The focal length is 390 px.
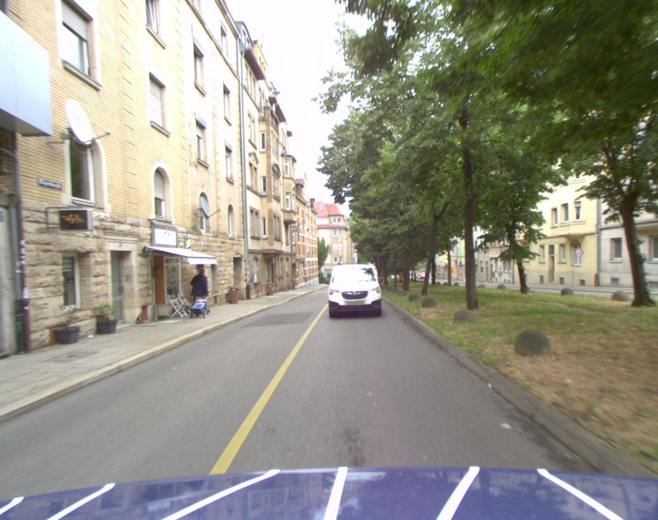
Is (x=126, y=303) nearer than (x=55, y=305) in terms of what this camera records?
No

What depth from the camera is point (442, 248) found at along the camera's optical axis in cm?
3334

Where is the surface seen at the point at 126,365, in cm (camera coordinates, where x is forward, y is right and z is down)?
(729, -374, 197)

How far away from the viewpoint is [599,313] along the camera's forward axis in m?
10.5

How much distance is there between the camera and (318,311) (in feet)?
54.1

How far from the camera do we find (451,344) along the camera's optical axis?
739 centimetres

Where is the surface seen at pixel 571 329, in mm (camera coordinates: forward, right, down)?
(7643, 4918, 1411)

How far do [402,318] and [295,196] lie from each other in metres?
29.2

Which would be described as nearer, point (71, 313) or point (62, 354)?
point (62, 354)

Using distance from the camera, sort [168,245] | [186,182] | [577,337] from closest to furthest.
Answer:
[577,337]
[168,245]
[186,182]

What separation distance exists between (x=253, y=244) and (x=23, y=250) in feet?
58.2

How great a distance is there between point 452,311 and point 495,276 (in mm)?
42882

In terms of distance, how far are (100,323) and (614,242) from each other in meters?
31.1

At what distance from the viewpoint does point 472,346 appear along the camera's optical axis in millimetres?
6962

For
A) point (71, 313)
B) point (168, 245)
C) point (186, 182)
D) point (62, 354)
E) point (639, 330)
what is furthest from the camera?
point (186, 182)

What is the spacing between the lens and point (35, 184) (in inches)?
342

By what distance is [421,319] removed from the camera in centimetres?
1113

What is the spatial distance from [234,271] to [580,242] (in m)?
27.3

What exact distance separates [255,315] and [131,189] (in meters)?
6.81

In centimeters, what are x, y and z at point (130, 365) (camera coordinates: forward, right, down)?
(732, -369, 197)

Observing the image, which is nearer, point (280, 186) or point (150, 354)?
point (150, 354)

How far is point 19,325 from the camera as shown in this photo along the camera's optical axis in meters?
7.84

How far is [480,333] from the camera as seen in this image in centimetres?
793
